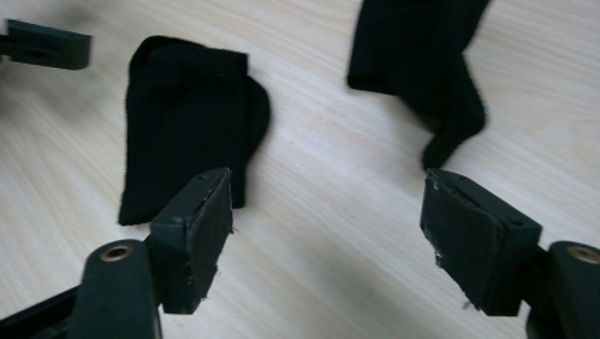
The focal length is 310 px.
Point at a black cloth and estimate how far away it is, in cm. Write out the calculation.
Location: (198, 109)
Edge pixels: (127, 129), (263, 137)
Span in the image = √((263 - 127)² + (137 - 129)²) = 136 px
Real span ≈ 8.0 cm
Distance = focal length · real span / span in the image = 310 · 8.0 / 136 = 18.2 cm
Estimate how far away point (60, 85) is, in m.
0.221
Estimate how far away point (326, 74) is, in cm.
19.4
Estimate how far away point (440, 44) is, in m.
0.122
